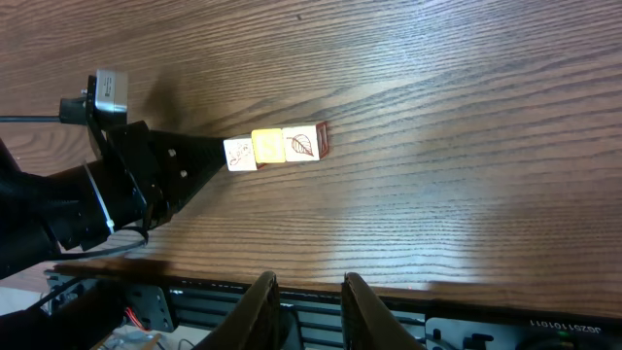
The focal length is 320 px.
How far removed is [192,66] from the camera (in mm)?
315

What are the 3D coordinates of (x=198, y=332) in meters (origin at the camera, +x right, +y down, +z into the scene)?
(-0.143, 0.208, 0.408)

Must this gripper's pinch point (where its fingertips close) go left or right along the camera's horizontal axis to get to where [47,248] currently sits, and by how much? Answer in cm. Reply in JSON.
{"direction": "left", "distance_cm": 17.5}

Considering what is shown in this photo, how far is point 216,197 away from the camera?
0.35 metres

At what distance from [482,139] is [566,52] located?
0.250 ft

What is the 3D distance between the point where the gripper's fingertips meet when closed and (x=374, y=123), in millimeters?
201

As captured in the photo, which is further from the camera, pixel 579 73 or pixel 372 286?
pixel 372 286

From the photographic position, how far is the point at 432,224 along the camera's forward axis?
27.8 centimetres

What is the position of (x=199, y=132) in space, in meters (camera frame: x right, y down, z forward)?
(-0.115, -0.043, 0.335)

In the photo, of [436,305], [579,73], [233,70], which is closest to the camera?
[579,73]

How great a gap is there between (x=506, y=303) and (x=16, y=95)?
62.6 centimetres

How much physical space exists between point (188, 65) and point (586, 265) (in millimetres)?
392

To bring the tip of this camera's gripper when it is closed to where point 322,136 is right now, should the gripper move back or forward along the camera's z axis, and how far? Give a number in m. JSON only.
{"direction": "forward", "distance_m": 0.180}

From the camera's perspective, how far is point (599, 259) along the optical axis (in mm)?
241

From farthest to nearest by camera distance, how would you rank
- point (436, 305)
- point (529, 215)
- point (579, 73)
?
point (436, 305), point (529, 215), point (579, 73)

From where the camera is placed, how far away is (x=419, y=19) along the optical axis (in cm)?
23.8

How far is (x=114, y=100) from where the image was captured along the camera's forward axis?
261 mm

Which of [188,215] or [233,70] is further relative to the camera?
[188,215]

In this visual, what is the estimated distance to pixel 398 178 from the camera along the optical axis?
0.909 feet

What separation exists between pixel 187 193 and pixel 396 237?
0.19 metres

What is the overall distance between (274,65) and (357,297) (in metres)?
0.25

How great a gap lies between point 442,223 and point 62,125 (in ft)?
1.53

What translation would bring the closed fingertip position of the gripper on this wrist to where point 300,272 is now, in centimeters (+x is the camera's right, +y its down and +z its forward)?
(-0.8, 7.3, 24.7)

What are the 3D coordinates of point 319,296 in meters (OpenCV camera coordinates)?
(0.012, 0.129, 0.332)

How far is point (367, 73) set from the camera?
26.1 cm

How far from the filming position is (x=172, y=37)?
0.31m
